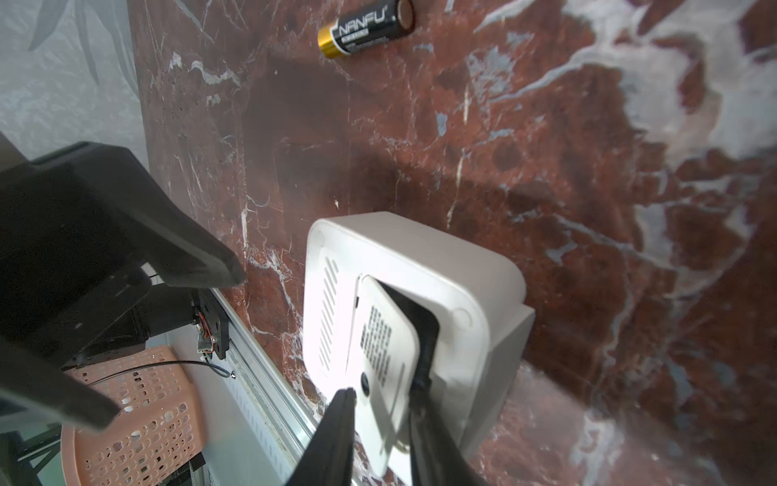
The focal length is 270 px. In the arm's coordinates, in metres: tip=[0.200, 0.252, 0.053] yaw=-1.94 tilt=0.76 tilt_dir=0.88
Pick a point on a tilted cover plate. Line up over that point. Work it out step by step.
Tilted cover plate: pixel (380, 350)
Where the gripper would land: (382, 399)
Error right in the picture ≈ -0.003 m
Error up in the picture ≈ 0.015 m
Picture right, in the arm's axes = (cos(yaw), sin(yaw)) = (cos(-1.94), sin(-1.94)) = (-0.361, -0.933)
Picture up, in the arm's axes = (-sin(yaw), cos(yaw)) = (0.933, -0.361)
Move = error right · picture right + error up · picture up = -0.003 · (-0.361, -0.933) + 0.015 · (0.933, -0.361) = (0.015, -0.003) m
Goal = tip + move = (0.200, 0.252) + (0.015, -0.003) = (0.215, 0.249) m
Distance to move = √(0.015² + (-0.003)²) = 0.015 m
Lined up already (within 0.02 m)? 0.015 < 0.02, so yes
